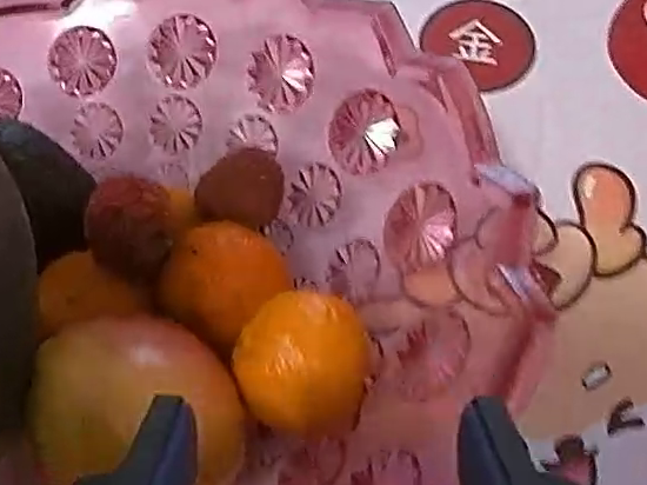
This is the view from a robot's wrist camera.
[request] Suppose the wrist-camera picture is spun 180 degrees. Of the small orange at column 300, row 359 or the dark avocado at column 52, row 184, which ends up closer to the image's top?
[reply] The small orange.
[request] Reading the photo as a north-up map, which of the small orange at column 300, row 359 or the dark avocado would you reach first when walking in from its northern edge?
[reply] The dark avocado.
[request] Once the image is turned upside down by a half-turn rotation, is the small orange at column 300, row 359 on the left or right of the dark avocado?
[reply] Left.
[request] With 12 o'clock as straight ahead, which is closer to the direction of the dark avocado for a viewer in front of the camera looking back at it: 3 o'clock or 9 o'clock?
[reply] 3 o'clock.
